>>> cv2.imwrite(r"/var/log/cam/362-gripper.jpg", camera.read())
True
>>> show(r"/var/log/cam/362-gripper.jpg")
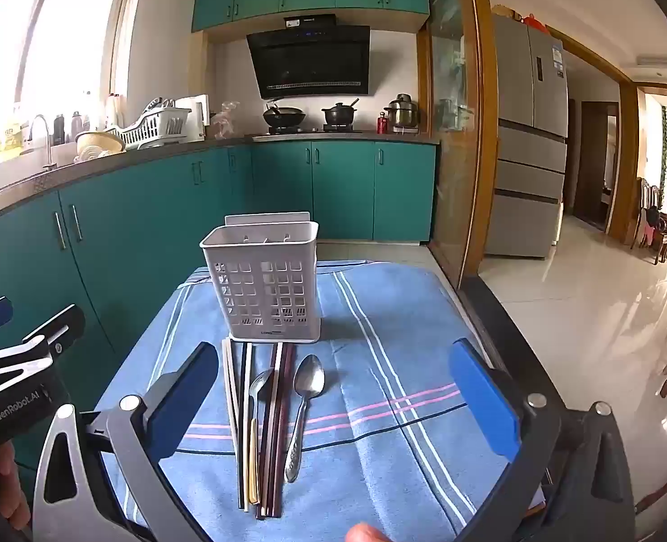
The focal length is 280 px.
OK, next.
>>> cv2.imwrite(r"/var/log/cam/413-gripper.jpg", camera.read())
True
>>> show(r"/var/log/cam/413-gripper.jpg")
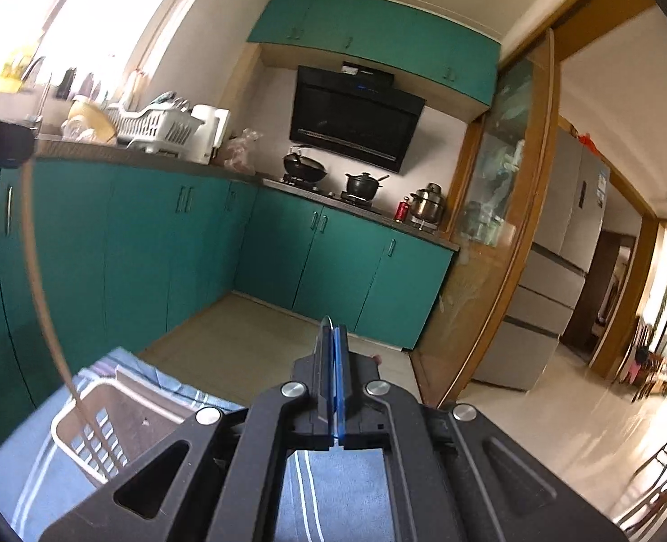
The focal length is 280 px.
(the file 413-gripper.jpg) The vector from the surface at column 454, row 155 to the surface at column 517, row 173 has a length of 0.971 metres.
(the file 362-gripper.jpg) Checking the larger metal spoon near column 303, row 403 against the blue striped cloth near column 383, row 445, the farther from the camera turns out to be the larger metal spoon.
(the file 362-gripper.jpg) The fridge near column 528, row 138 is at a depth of 1.366 metres.
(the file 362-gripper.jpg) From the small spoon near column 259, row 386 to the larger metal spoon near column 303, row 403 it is 0.053 metres.
